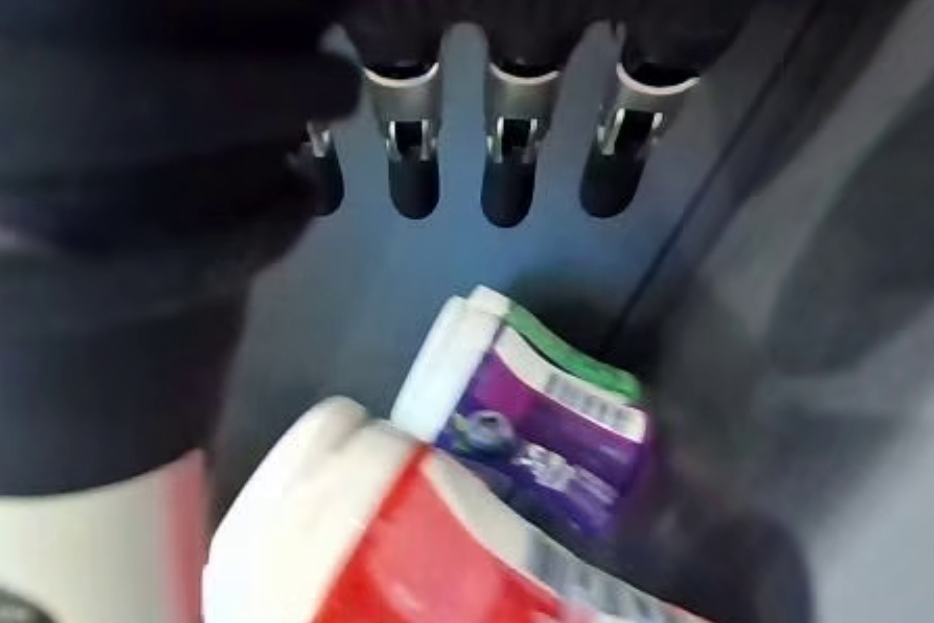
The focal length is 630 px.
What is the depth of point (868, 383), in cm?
15.5
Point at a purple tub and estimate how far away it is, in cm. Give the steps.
Position in the image: (552, 433)
Endpoints: (423, 346), (640, 484)
Size in pixels = √((640 − 423)² + (484 − 346)²) = 257 px
Real size ≈ 10.3 cm
Distance from the camera = focal length × real size / size in pixels = 630 × 10.3 / 257 = 25.2 cm
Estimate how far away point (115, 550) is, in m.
0.070
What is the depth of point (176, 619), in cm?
7.9
